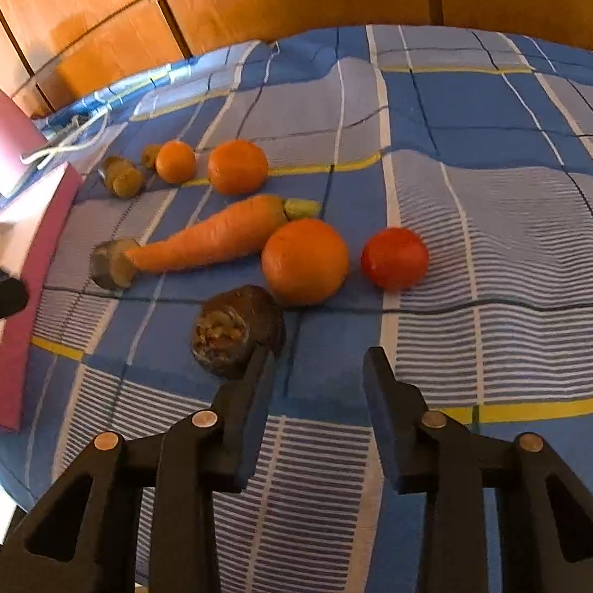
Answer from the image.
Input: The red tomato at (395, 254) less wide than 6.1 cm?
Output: yes
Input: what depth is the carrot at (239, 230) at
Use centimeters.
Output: Maybe 17.0 cm.
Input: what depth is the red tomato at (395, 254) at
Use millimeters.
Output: 139 mm or so.
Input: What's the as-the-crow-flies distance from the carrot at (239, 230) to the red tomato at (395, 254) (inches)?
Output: 3.2 in
